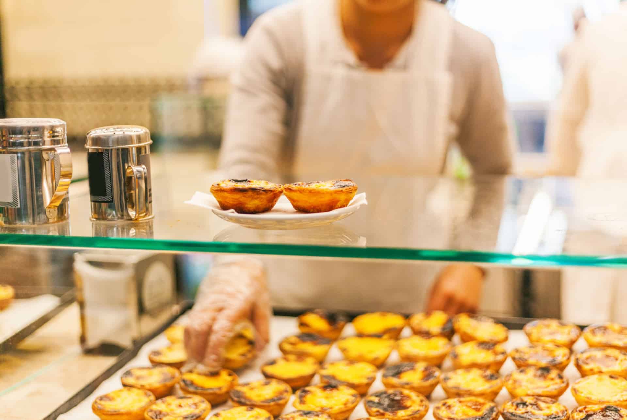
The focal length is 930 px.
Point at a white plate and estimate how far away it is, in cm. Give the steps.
Location: (278, 214)
Edges: (185, 201), (366, 204)
Size in pixels = sqrt((366 - 185)**2 + (204 - 201)**2) = 181 px
Physical size ~ 18.0 cm
Distance from the camera = focal length * physical size / size in pixels = 930 * 18.0 / 181 = 92.5 cm
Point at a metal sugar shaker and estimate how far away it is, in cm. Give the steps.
Location: (119, 173)
Edges: (117, 126), (123, 220)
Size in pixels = sqrt((123 - 117)**2 + (220 - 126)**2) = 94 px
Physical size ~ 9.8 cm
Distance from the camera = focal length * physical size / size in pixels = 930 * 9.8 / 94 = 97.0 cm
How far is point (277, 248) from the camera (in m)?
0.882
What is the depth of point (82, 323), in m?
1.278
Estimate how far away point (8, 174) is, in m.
0.945
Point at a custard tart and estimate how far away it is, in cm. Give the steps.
Location: (320, 194)
Edges: (286, 196), (356, 193)
Size in pixels = sqrt((356 - 286)**2 + (196 - 193)**2) = 70 px
Physical size ~ 7.2 cm
Distance from the camera = focal length * physical size / size in pixels = 930 * 7.2 / 70 = 95.7 cm
